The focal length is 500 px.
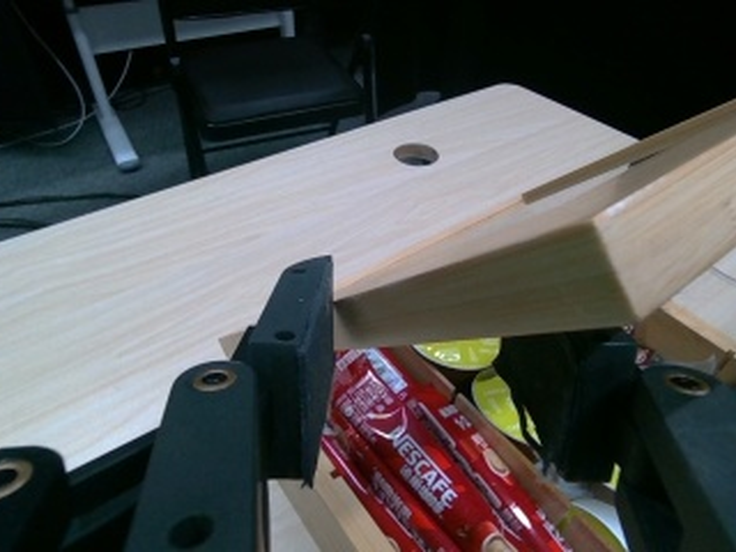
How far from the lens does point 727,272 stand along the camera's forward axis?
32.2 centimetres

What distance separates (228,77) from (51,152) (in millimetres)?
946

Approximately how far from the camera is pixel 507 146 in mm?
571

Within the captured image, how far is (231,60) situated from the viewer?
50.19 inches

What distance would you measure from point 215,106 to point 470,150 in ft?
2.395

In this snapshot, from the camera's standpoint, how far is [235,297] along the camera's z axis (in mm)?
384

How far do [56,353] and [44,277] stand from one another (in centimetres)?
8.6

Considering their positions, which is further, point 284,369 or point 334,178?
point 334,178

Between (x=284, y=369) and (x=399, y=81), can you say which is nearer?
(x=284, y=369)

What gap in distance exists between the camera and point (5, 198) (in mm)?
1546

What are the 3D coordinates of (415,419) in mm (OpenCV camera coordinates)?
(21, 64, 222)

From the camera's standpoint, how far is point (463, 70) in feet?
4.526

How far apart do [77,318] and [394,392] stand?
0.260 m

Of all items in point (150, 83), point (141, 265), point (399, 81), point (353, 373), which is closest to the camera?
point (353, 373)

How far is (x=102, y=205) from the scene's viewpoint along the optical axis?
153.2cm

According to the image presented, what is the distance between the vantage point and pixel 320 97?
114.4cm

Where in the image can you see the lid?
(629, 247)

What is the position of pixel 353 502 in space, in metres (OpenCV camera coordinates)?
(-0.006, 0.091, 0.200)
